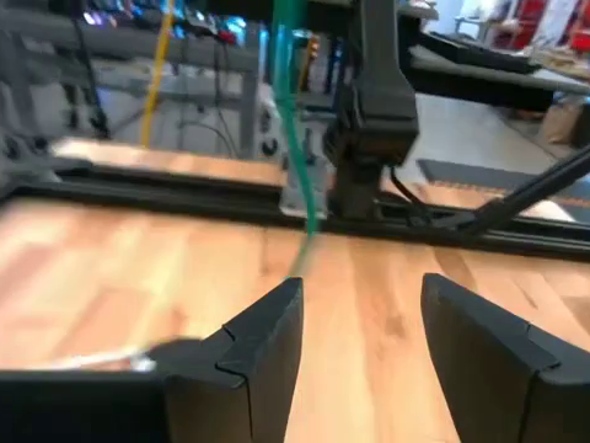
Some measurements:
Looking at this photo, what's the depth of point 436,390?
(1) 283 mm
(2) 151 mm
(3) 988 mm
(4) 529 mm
(1)

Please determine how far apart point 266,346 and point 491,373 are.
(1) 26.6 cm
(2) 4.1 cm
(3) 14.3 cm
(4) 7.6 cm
(2)

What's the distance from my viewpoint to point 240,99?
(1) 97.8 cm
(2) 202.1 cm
(2)

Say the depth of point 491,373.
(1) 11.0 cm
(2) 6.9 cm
(2)

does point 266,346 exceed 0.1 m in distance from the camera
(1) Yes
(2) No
(2)

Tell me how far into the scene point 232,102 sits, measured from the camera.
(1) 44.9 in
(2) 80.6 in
(2)

